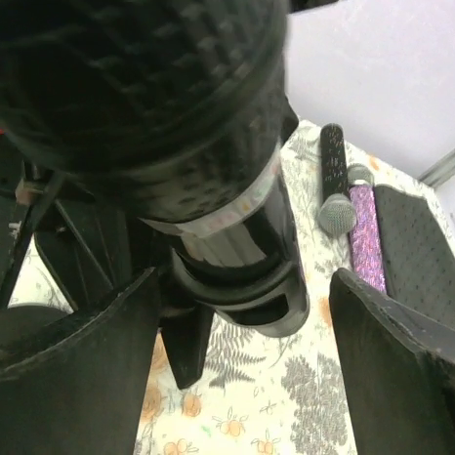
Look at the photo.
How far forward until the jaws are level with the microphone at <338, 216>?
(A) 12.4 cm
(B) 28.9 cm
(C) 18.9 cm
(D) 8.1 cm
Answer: (B) 28.9 cm
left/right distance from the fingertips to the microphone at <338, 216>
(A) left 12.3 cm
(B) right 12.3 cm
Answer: (B) right 12.3 cm
